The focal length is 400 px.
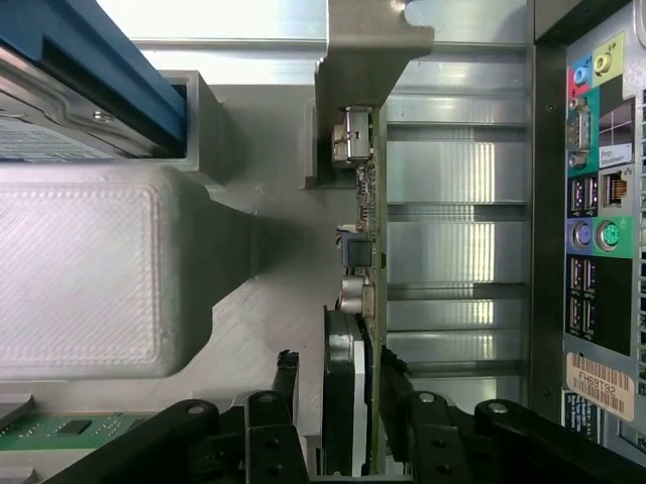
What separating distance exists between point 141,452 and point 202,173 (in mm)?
104

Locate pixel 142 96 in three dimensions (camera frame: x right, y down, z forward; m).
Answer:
(-0.052, -0.044, 0.115)

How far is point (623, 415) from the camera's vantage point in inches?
5.93

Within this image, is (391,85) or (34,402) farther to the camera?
(34,402)

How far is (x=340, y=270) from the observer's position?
0.637 ft

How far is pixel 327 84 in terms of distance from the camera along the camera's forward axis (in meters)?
0.089

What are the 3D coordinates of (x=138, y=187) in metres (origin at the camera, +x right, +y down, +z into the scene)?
(-0.023, -0.007, 0.049)

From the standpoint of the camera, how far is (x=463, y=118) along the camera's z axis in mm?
196

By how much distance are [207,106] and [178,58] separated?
5.2 centimetres

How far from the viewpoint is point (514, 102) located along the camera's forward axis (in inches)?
7.70

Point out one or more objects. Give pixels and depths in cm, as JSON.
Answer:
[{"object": "gpu", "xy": [365, 253], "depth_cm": 11.7}]

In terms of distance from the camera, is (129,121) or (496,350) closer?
(129,121)

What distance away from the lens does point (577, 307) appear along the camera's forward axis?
0.572ft

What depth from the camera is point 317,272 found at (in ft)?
0.636

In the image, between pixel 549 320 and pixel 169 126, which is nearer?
pixel 169 126

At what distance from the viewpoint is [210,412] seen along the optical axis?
96mm

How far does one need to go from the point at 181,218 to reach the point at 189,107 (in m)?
0.114

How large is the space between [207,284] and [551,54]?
0.634ft
